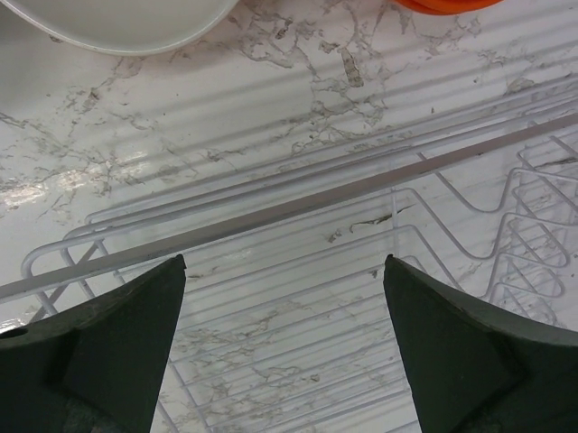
Whether the white-inside bowl seen at x=125, y=27 is to the gripper's right. Answer: no
how far from the dish rack seen at x=285, y=347 are the gripper tips right now Answer: approximately 19.6 cm
Estimate depth: the white-inside bowl seen at x=125, y=27. Answer: approximately 14.9 cm
